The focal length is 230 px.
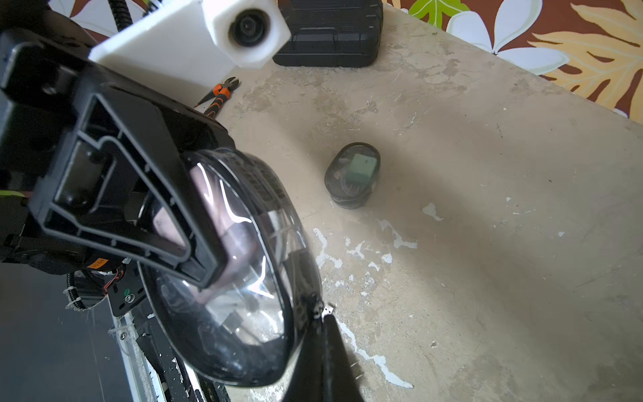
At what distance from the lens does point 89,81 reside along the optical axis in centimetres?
8.7

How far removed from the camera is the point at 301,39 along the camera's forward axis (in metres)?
0.468

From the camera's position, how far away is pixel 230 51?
111 mm

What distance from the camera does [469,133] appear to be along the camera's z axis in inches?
15.33

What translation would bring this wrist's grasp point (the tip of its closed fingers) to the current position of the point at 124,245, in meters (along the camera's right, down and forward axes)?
(-0.085, -0.032, 0.002)

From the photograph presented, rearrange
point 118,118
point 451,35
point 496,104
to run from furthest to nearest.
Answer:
point 451,35 → point 496,104 → point 118,118

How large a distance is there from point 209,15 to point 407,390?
372 millimetres

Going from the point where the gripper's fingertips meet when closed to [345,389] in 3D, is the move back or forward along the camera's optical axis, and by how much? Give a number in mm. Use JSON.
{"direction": "back", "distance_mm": 36}

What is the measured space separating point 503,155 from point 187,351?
46.3 cm

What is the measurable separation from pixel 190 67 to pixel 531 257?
0.420 metres

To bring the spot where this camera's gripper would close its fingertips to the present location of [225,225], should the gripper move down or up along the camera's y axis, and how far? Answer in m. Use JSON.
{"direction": "up", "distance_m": 0.041}

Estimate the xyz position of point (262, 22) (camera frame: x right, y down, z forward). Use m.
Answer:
(-0.028, -0.080, 0.109)

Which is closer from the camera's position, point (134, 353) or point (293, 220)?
point (293, 220)

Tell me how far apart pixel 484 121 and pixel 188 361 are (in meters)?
0.495

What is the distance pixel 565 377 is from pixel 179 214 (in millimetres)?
412

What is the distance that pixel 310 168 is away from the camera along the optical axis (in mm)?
419

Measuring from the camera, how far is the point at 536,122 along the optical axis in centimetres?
37.7

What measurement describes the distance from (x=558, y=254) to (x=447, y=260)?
13.9cm

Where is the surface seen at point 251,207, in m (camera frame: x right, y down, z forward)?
(-0.027, 0.003, 0.088)

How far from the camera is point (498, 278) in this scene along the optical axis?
301 mm

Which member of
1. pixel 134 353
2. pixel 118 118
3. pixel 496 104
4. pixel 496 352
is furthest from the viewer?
pixel 496 104

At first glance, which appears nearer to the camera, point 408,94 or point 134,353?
point 134,353

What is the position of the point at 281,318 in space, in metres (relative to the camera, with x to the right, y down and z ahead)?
(-0.015, 0.044, 0.090)

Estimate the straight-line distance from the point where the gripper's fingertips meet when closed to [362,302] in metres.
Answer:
0.245

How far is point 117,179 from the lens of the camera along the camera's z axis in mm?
98

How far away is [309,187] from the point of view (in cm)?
40.4
